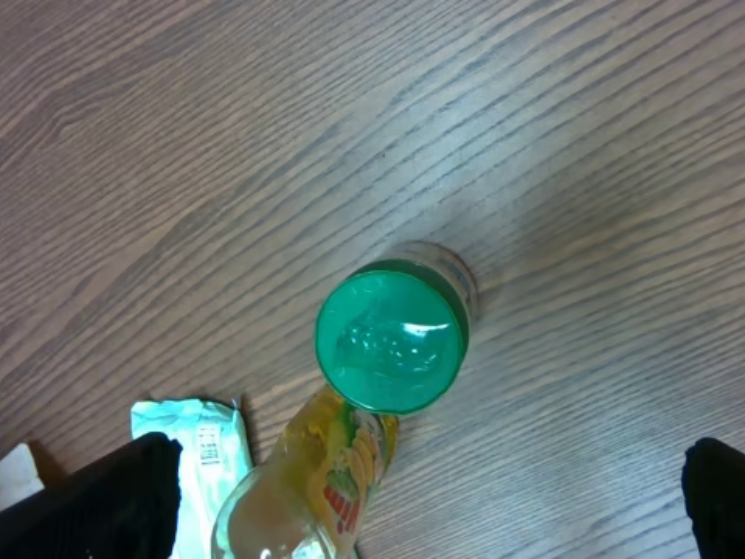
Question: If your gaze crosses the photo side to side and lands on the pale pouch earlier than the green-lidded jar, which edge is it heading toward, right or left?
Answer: right

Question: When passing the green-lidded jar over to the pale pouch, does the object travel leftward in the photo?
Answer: yes

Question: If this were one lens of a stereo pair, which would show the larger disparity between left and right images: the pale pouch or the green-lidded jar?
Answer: the green-lidded jar

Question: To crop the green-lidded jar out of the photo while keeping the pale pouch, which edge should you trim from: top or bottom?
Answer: top

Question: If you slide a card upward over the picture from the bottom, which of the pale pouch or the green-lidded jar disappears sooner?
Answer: the pale pouch

